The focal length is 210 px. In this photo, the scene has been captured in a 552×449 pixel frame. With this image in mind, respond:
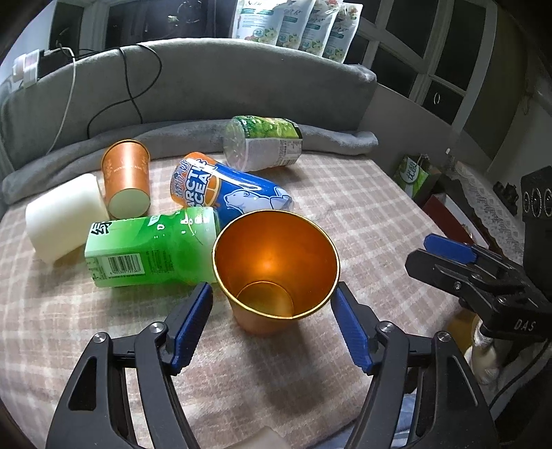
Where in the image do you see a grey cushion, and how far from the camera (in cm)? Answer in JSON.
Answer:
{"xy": [207, 86], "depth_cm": 27.7}

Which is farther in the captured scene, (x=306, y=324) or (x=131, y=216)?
(x=131, y=216)

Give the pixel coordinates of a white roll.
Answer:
[62,214]

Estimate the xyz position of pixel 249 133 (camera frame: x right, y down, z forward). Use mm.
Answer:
(-28, -119, 244)

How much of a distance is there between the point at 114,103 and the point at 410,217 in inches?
21.13

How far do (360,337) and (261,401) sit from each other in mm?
108

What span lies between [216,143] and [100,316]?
0.960 feet

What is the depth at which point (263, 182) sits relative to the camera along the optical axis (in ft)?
0.637

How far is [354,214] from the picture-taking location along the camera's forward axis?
293 mm

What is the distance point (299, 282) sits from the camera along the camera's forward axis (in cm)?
15.7

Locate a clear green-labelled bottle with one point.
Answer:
[264,143]

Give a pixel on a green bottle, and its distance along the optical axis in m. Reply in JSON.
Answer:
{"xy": [152, 249], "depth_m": 0.134}

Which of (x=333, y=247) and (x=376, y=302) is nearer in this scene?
(x=333, y=247)

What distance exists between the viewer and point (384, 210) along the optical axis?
0.318 metres

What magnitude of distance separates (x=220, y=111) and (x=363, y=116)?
34.0 cm

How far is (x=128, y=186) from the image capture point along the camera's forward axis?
177mm

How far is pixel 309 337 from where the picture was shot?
163mm

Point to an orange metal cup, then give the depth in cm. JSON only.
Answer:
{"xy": [274, 273], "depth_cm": 17.2}

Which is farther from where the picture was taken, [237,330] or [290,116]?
[290,116]

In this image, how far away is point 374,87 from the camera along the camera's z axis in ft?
1.209

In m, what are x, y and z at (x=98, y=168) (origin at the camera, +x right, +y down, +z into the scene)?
(-0.277, -0.099, 0.245)

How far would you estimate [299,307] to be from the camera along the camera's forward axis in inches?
6.06

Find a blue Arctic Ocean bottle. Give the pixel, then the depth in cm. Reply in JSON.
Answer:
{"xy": [228, 190], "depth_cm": 18.7}
